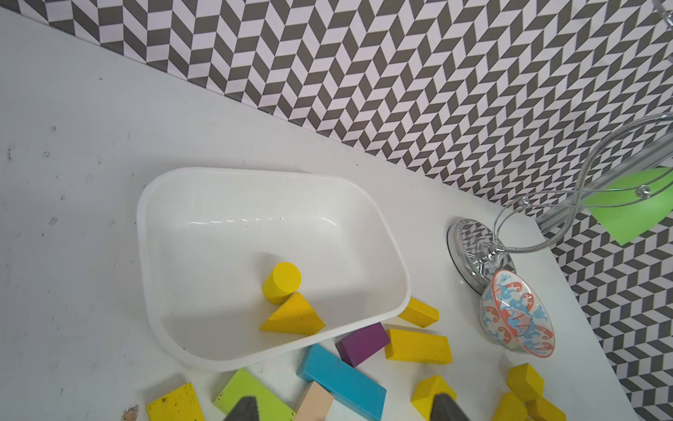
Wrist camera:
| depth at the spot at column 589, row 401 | 49.3 cm. |
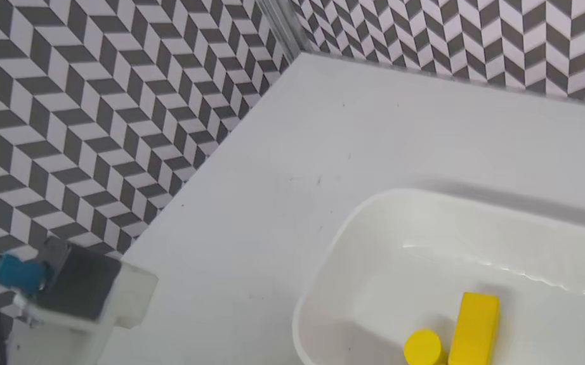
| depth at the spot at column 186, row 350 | 43.3 cm. |
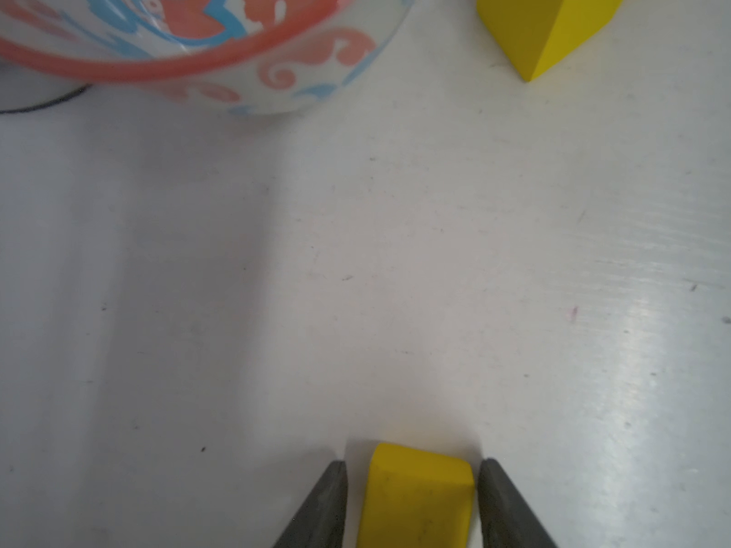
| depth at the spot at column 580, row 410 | 8.8 cm. |
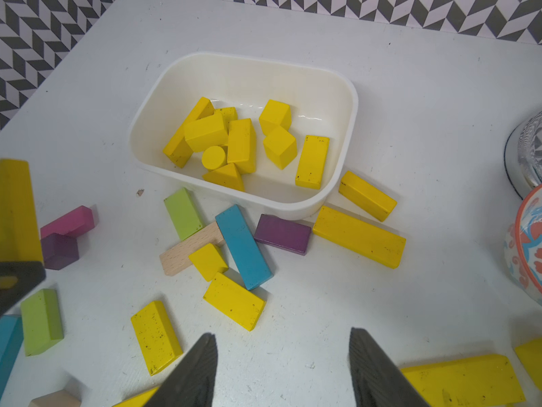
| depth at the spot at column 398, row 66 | 34.7 cm. |
